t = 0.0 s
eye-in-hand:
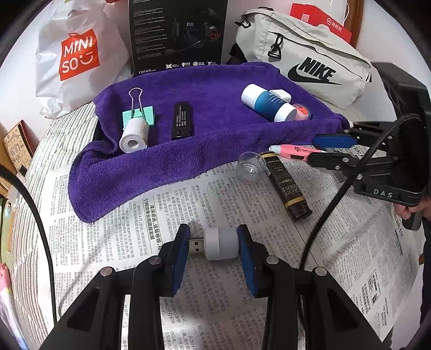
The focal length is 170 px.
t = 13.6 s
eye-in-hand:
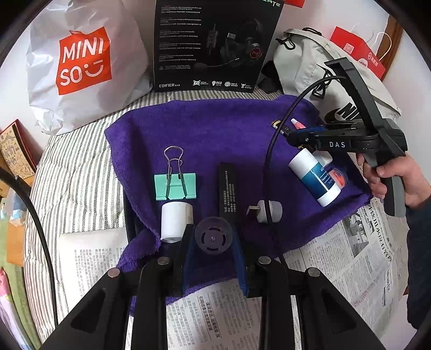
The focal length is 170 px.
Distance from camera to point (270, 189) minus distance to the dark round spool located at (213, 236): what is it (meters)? 0.068 meters
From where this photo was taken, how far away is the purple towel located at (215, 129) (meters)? 0.226 meters
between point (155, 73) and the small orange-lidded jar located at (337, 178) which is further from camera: point (155, 73)
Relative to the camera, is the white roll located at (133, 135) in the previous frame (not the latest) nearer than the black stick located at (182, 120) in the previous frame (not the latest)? yes
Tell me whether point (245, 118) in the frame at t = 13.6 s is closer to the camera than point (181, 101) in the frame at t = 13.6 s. no
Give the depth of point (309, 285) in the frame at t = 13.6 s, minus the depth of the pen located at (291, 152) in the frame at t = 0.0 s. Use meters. -0.113 meters
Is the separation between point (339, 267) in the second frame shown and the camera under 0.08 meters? no
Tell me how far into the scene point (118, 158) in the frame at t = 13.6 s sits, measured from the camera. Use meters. 0.146 meters
